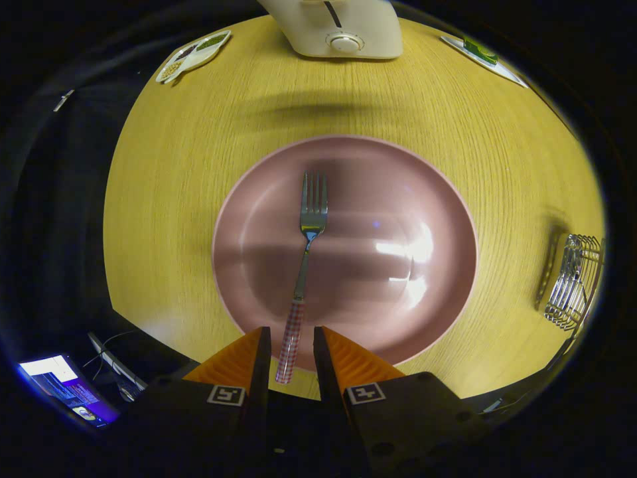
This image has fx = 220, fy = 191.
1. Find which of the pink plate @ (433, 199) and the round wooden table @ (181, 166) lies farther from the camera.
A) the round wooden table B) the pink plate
A)
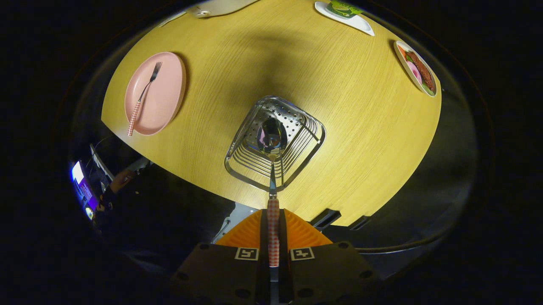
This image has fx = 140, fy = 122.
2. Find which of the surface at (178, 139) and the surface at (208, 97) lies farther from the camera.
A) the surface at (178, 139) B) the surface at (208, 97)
A)
